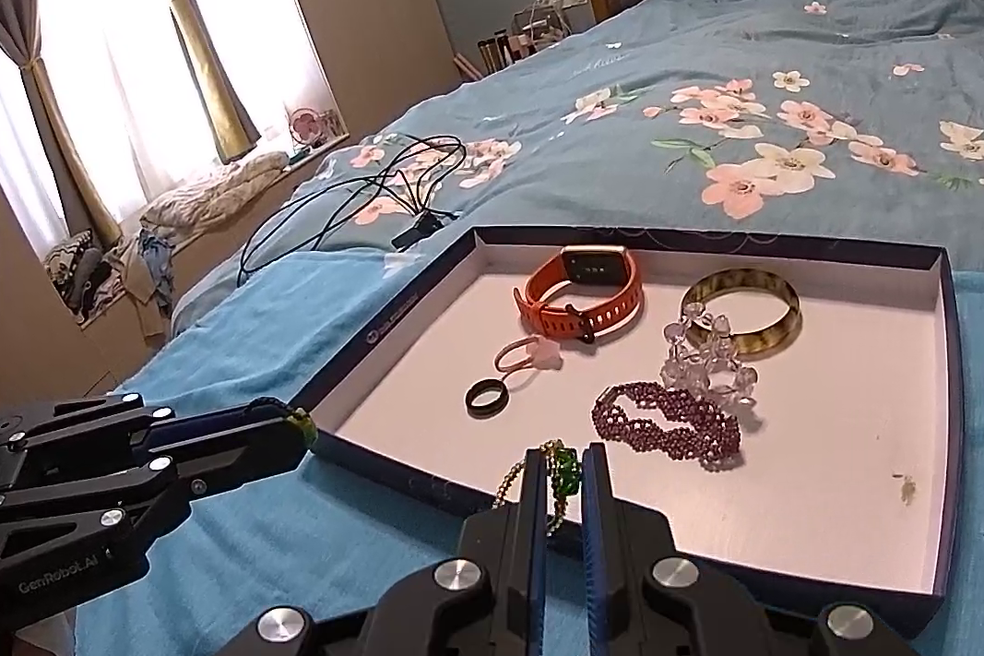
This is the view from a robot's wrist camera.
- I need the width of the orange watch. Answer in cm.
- around 6.8 centimeters
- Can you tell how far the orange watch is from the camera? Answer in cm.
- around 33.3 centimeters
